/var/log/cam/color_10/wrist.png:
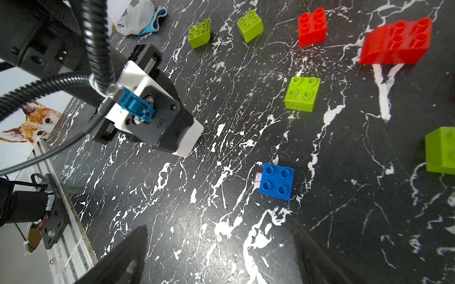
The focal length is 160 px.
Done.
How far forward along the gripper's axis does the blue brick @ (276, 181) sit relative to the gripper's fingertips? Approx. 3 inches
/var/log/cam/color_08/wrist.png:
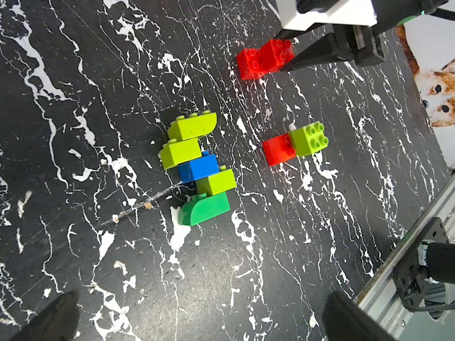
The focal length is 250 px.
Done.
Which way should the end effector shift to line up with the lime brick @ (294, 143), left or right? Right
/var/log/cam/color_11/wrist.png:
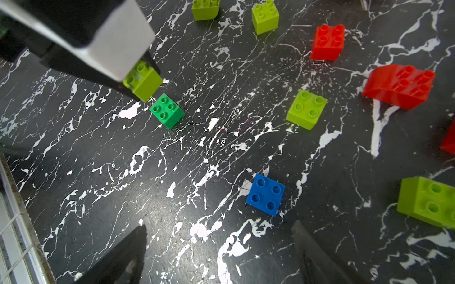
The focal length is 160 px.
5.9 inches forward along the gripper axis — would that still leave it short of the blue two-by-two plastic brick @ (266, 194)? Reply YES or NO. NO
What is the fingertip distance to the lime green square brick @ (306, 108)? Approx. 6 inches
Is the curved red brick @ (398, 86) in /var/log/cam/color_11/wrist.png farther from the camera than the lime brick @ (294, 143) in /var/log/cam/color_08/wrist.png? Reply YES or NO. NO
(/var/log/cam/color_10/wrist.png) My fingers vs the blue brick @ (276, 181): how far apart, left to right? Right 2 inches
